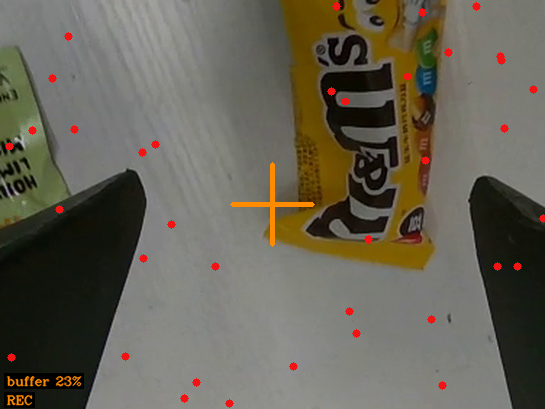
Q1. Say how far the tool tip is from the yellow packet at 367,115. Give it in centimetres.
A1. 4

